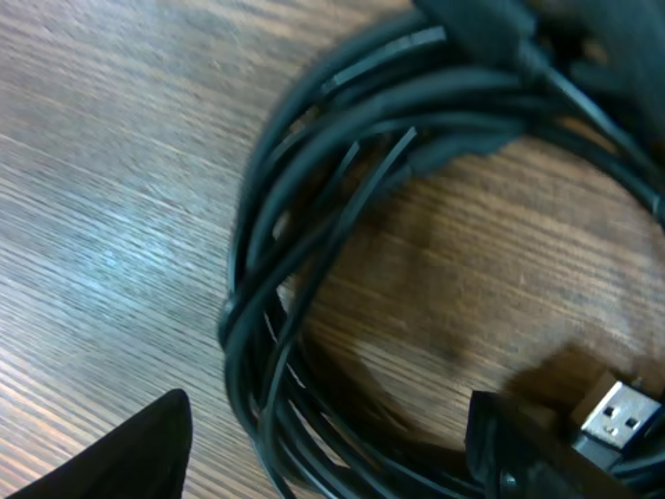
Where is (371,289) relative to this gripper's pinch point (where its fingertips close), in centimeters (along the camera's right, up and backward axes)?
(0.9, 2.5, -1.1)

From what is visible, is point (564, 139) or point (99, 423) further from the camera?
point (99, 423)

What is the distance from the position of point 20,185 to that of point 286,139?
9.1cm

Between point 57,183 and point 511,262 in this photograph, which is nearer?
point 511,262

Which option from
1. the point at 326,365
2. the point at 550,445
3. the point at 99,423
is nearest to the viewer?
the point at 550,445

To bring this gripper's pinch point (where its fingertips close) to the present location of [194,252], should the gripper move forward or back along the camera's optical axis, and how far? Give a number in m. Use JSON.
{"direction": "forward", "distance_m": 0.023}

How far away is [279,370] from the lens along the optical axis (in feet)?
0.331

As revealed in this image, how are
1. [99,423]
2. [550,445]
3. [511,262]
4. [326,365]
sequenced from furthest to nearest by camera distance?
[99,423] → [326,365] → [511,262] → [550,445]

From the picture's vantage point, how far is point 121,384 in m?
0.142

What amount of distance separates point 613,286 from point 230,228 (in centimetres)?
8.6

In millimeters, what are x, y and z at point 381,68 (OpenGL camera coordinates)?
(8, 31, -76)

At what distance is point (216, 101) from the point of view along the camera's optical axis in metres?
0.103

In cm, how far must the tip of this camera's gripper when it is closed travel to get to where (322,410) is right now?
2.1

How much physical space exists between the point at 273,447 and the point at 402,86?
0.089 metres

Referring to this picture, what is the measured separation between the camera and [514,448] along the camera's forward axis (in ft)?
0.247

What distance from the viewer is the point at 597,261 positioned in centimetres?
8.9

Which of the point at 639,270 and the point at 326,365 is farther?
the point at 326,365

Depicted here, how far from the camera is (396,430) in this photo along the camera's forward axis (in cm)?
11.6

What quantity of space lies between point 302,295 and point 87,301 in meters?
0.078

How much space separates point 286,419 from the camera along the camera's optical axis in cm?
11.0

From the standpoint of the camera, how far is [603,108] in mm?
69

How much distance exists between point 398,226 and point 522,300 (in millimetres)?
31

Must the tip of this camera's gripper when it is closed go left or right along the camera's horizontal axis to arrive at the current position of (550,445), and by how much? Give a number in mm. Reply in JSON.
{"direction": "right", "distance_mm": 33}

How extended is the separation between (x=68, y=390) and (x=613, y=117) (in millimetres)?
170

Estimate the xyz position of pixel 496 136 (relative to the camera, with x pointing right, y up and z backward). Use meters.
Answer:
(0.028, 0.019, -0.077)

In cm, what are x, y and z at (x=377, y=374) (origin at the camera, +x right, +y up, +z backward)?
(1.1, -3.1, -11.2)

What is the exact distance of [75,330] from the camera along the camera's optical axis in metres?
0.141
